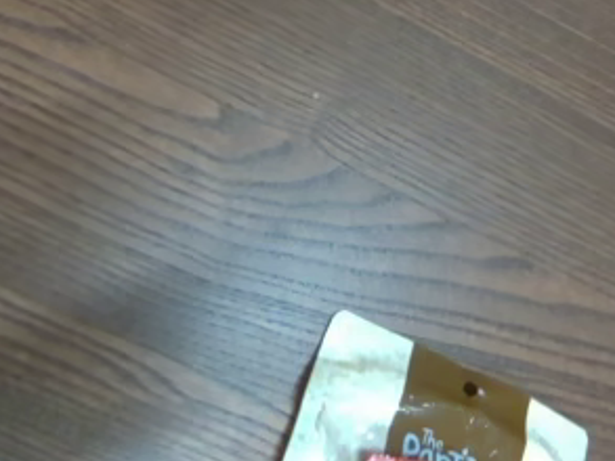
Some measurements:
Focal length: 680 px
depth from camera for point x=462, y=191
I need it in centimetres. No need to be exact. approx. 37 cm
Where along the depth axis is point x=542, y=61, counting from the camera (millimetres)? approx. 389 mm
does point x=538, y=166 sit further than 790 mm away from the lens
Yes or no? no
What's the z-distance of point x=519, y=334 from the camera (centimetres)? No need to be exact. approx. 37 cm
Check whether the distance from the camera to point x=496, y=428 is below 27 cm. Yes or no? no
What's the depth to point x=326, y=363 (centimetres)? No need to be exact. approx. 33 cm
